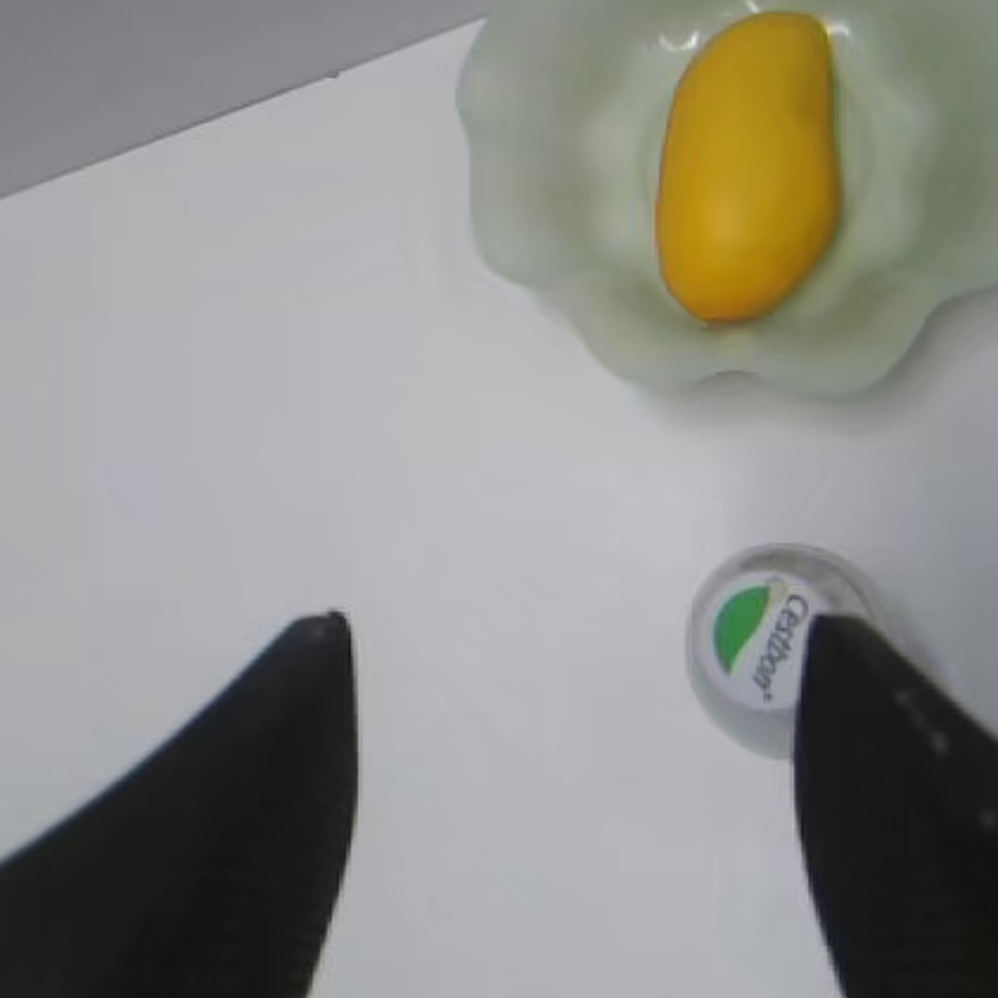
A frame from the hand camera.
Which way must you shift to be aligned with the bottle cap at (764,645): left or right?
right
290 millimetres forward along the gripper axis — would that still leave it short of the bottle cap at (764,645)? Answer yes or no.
No
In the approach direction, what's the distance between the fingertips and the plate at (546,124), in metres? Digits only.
0.368
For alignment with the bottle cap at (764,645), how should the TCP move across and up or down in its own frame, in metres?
0.046 to the right / 0.076 down
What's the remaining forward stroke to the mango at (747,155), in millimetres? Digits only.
317
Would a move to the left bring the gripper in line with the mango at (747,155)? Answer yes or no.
No
